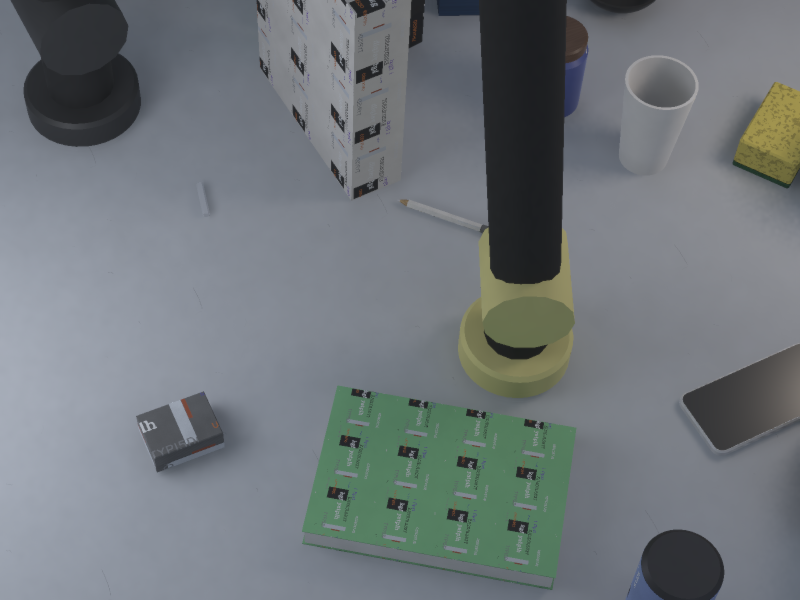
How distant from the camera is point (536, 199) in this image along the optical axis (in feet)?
4.11

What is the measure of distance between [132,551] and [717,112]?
0.78 meters

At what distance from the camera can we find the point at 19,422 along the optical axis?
4.691 ft

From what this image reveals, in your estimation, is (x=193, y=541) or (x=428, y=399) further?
(x=428, y=399)

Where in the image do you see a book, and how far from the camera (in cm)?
[441,487], 138.0 cm

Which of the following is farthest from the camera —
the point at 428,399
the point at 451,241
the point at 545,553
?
the point at 451,241

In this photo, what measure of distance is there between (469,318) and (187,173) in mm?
345

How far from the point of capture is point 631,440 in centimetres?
144.3

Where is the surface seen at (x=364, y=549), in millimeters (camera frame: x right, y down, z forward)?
(-31, 217, 1360)

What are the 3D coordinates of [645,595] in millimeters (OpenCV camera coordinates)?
(195, 235, 1246)

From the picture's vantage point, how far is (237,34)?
1.72m

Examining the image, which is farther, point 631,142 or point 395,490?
point 631,142

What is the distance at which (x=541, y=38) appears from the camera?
110.7cm

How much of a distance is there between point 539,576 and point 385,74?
1.581ft

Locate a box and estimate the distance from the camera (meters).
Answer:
(180, 431), 1.400 meters

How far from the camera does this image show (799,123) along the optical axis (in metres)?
1.62

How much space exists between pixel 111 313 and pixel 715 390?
57.8cm

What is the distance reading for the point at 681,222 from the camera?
1.59 metres

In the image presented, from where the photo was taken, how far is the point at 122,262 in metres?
1.54
